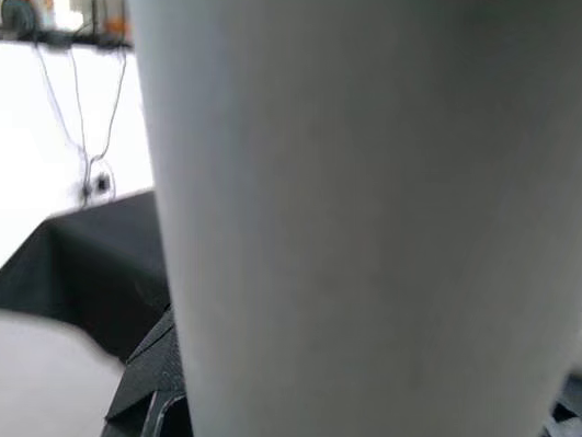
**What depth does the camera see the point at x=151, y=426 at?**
6.2 cm.

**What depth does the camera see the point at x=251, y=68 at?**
4.2 cm.

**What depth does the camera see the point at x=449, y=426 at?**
5.5 cm.

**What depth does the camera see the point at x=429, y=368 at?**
5.1 cm.

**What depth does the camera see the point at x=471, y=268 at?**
4.6 cm.

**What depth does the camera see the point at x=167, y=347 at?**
7.6 cm.

